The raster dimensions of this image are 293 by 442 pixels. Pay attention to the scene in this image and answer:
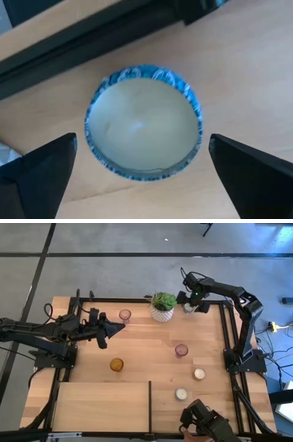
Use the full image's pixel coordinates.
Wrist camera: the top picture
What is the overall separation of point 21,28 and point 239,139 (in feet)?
0.52

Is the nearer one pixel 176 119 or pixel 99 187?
pixel 176 119

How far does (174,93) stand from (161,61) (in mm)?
35

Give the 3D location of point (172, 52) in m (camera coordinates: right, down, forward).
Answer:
(0.015, -0.034, 0.120)

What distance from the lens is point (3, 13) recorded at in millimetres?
931

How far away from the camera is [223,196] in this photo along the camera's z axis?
0.503 ft

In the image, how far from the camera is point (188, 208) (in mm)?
159

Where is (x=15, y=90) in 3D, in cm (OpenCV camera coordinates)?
(-8.1, -1.2, 11.4)

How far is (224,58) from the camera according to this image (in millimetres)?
120

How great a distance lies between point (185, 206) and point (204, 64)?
4.27 inches

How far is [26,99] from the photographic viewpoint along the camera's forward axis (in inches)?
5.28

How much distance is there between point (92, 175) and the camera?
0.15 m

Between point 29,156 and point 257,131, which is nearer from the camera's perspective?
point 29,156

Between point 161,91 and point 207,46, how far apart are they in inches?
1.78

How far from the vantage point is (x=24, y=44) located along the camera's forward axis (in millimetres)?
120

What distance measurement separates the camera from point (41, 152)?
0.248 ft

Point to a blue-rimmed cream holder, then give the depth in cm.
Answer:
(143, 124), 10.3 cm
